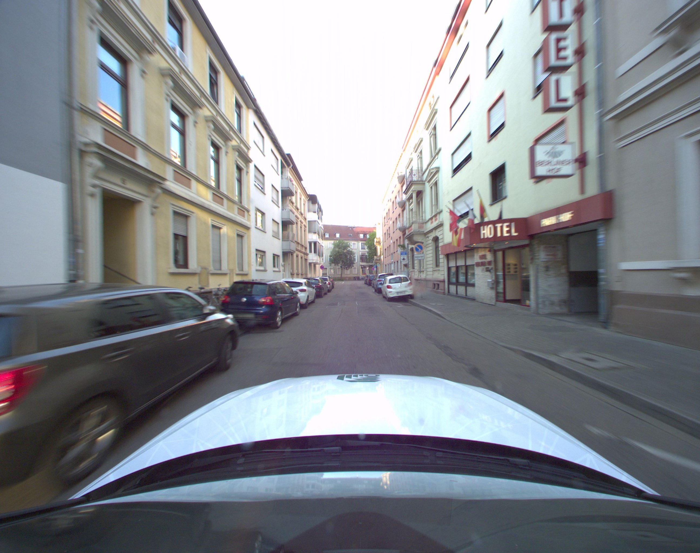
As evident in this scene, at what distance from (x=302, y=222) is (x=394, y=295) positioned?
20441mm

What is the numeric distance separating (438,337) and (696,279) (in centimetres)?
451

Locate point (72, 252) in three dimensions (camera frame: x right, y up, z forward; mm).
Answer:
(-6018, 467, 5585)

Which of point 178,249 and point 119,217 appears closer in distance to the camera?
point 119,217

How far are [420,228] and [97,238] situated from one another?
60.7ft

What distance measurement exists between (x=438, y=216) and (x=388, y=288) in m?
6.08

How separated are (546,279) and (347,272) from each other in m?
71.7

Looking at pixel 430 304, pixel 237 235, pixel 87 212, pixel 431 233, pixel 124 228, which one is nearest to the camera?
pixel 87 212

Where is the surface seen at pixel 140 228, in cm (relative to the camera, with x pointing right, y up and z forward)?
(-625, 135, 764)

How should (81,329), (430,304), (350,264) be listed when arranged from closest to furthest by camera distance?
(81,329)
(430,304)
(350,264)

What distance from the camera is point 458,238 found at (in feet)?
37.3

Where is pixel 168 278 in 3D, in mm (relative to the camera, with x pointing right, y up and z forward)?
(-6184, -124, 8669)

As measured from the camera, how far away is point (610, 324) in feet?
19.1

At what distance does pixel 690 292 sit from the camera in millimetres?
4551

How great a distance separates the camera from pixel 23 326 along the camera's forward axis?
1.84 metres

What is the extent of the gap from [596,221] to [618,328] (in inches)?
100

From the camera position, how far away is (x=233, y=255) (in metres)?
13.4

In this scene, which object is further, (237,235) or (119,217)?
(237,235)

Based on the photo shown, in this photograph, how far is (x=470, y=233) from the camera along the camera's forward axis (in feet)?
31.2

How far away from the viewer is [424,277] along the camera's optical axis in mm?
20512

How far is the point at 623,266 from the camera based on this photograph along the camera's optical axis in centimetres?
564

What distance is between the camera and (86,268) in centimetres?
594

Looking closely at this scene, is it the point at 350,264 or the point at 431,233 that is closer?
the point at 431,233
